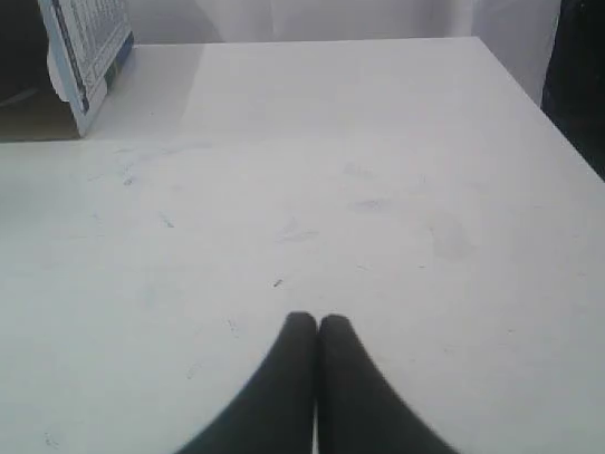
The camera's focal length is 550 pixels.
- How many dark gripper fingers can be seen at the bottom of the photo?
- Two, side by side
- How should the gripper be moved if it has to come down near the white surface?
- Lower it slowly so the tips don't hit or scrape the surface.
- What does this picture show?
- A mostly bare white surface with scuff marks, with a dark gripper at the bottom and a pale blue and white object by a dark brown area at the top left.
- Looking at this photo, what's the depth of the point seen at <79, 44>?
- approximately 50.3 cm
